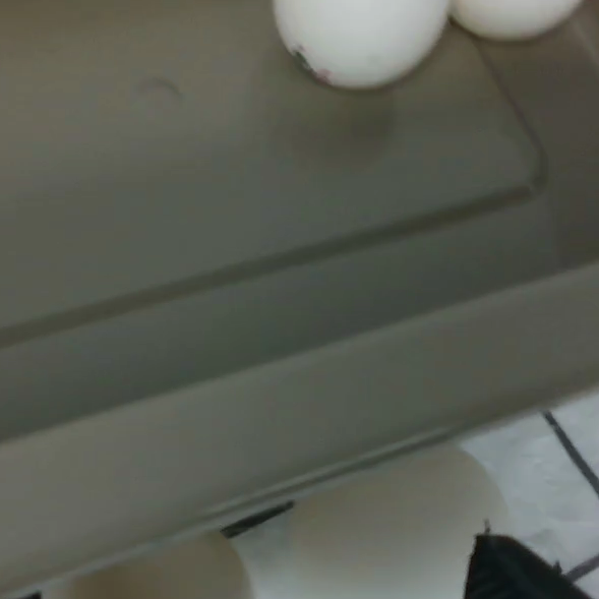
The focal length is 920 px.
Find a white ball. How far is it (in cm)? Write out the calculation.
Location: (356, 37)
Edges: (284, 41), (436, 41)
Apparent size = 436 - 284 = 152 px
Actual size ≈ 3.6 cm
Distance = focal length · actual size / apparent size = 920 · 3.6 / 152 = 21.8 cm
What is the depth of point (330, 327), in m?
0.21
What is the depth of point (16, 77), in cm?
22.4
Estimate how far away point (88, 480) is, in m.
0.10
